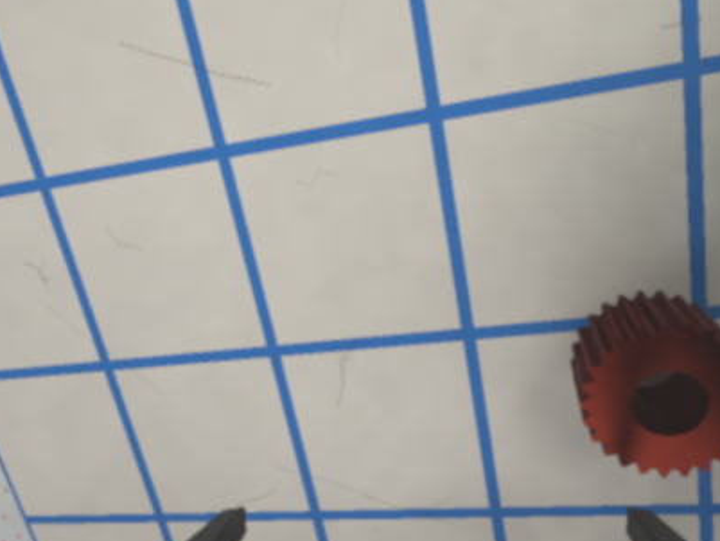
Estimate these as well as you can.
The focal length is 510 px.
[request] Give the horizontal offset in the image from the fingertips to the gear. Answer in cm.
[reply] 5.2 cm right.
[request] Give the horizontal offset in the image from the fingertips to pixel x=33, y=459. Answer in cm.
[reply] 12.8 cm left.
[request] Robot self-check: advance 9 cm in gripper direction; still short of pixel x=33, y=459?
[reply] No.
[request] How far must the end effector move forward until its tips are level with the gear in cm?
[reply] Roughly 1.4 cm.
